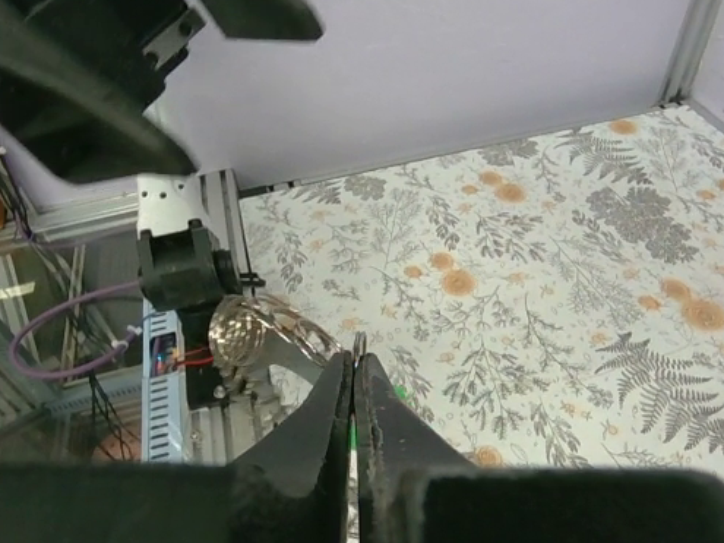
the surface at <565, 49> compared to the surface at <138, 412>, nearer - The surface at <138, 412>.
distance the surface at <214, 429> to the surface at <544, 85> - 69.9 cm.
the surface at <565, 9> depth from viewpoint - 81.3 cm.
the surface at <565, 49> / the surface at <427, 294> distance - 46.4 cm.
depth order the surface at <214, 429> vs the surface at <544, 85> - farther - The surface at <544, 85>.
